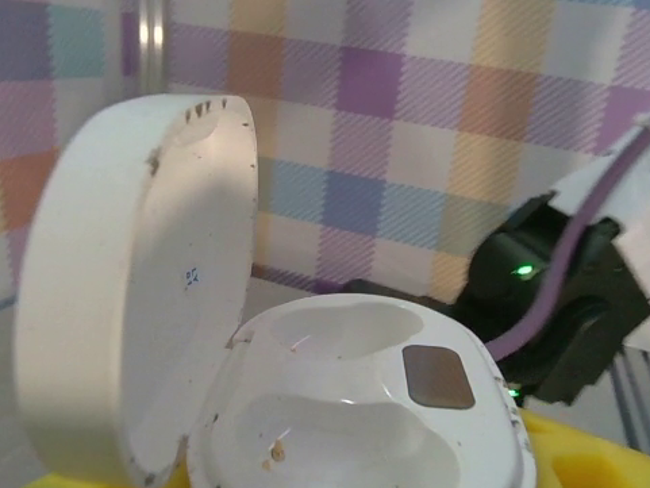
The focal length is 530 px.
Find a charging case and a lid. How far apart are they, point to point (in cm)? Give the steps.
Charging case: pixel (339, 425), depth ≈ 6.3 cm
Lid: pixel (183, 188), depth ≈ 7.5 cm
Gap in the image plane ≈ 3.7 cm
Depth gap = 7.5 - 6.3 = 1.2 cm
Straight-line distance = √(gap in the image plane² + depth gap²) = √(3.7² + 1.2²) = 3.9 cm
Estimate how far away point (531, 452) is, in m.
0.065
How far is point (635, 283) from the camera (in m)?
0.252
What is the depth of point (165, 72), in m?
0.810
